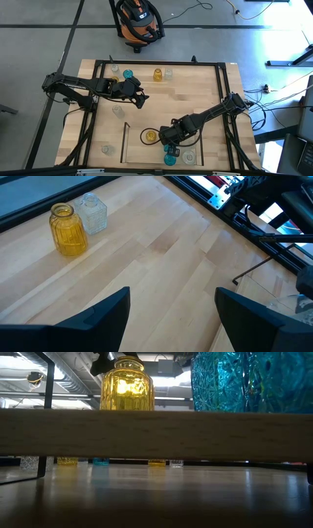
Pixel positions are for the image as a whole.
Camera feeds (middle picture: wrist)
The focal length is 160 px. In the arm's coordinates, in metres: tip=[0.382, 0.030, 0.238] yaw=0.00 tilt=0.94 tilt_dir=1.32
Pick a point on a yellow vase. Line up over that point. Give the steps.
Yellow vase: pixel (68, 235)
Where the gripper would land: (123, 337)
Offset right in the image ≈ -0.135 m
Offset up in the image ≈ 0.169 m
Image right, in the arm's axes = (cos(yaw), sin(yaw)) = (cos(0.00), sin(0.00)) = (1.000, 0.000)
Image up, in the arm's axes = (-sin(yaw), cos(yaw)) = (0.000, 1.000)
Move = offset right · image right + offset up · image up = -0.135 · (1.000, 0.000) + 0.169 · (0.000, 1.000) = (-0.135, 0.169) m
Goal = tip + move = (0.382, 0.030) + (-0.135, 0.169) = (0.247, 0.199) m
Distance to move = √((-0.135)² + 0.169²) = 0.216 m
Lined up already (within 0.02 m)? 0.216 ≥ 0.02, so no
